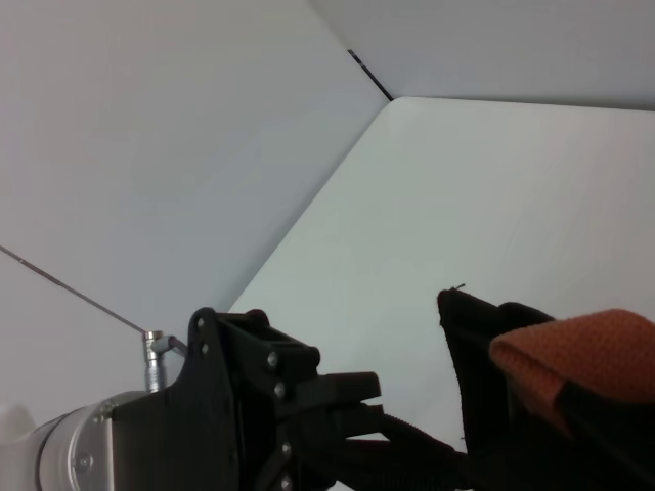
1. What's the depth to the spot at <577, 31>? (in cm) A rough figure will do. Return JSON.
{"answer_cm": 46}
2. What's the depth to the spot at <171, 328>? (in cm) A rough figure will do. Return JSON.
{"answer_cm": 71}
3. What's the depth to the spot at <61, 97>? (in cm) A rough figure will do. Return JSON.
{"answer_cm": 58}
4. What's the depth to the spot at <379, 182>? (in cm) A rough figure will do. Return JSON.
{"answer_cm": 68}
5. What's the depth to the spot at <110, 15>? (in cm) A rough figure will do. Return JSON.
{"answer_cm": 58}
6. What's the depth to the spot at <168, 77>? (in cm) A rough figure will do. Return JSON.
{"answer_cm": 62}
